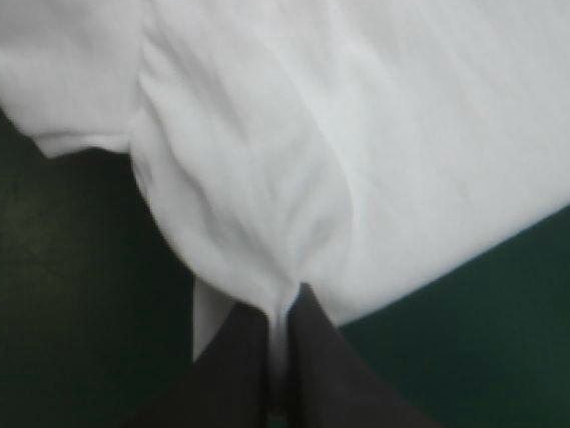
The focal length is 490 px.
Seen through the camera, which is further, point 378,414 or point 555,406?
point 555,406

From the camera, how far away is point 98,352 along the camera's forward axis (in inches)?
6.76

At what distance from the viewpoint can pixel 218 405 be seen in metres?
0.07

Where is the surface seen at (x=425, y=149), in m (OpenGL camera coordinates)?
(0.044, 0.020, -0.156)

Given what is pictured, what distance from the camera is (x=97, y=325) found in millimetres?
169

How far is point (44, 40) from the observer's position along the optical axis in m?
0.11

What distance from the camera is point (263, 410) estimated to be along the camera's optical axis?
0.10 m

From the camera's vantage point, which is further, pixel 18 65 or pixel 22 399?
pixel 22 399

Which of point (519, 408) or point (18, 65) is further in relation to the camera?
point (519, 408)

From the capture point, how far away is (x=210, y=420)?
0.07 meters

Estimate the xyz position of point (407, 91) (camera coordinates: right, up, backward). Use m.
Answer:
(0.038, 0.038, -0.153)

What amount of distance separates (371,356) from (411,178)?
2.74 inches

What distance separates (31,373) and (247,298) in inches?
4.24

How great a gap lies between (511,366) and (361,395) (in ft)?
0.47

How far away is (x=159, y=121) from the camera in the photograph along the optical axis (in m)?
0.12

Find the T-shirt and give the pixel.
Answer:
(361, 132)

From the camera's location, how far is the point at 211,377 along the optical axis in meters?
0.08

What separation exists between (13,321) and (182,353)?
56mm
